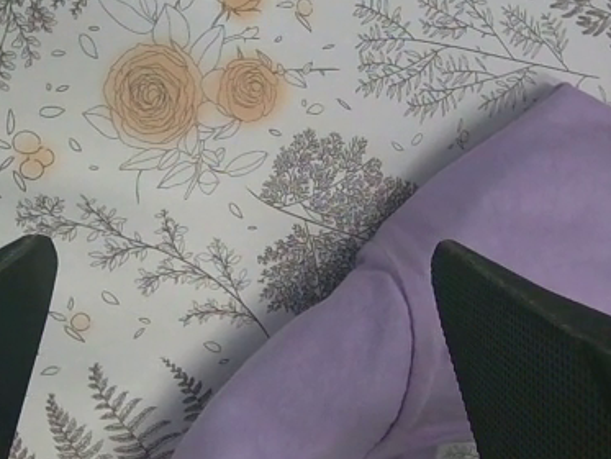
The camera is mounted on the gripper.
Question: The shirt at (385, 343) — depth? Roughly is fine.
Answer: 262 millimetres

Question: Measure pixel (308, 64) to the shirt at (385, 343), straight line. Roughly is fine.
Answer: 120 millimetres

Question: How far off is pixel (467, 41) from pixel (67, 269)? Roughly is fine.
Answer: 216 millimetres

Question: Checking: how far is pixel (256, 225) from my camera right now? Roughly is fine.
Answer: 276 millimetres

